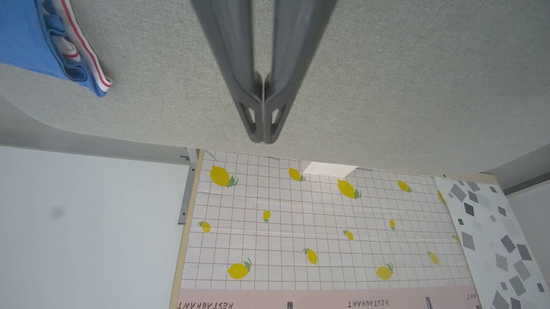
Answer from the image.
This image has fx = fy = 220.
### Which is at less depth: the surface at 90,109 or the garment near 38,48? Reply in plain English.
It's the garment near 38,48.

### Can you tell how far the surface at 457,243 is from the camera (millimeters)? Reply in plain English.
Estimated at 1058 mm.

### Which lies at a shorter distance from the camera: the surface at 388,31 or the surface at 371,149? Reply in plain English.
The surface at 388,31 is nearer.

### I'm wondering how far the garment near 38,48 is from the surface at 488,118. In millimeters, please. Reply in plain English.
Roughly 608 mm.

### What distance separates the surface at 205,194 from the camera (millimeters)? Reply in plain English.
I'd say 874 mm.

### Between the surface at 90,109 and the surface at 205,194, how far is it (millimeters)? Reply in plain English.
Looks like 580 mm.

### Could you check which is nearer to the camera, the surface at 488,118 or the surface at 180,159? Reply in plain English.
That's the surface at 488,118.

